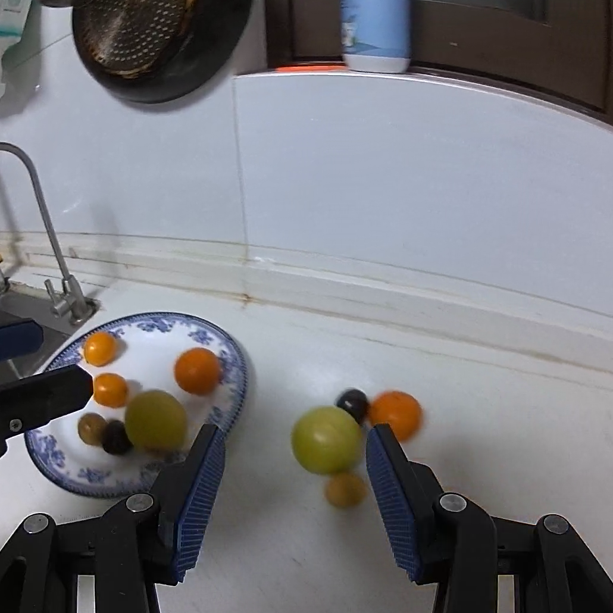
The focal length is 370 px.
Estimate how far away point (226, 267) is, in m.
0.407
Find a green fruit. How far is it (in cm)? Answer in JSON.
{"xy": [327, 435], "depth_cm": 23.4}
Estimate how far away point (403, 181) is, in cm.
29.8
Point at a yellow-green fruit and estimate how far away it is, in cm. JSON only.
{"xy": [156, 419], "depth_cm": 24.2}
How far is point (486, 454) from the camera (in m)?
0.255
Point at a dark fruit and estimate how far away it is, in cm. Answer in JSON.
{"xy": [354, 401], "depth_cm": 27.6}
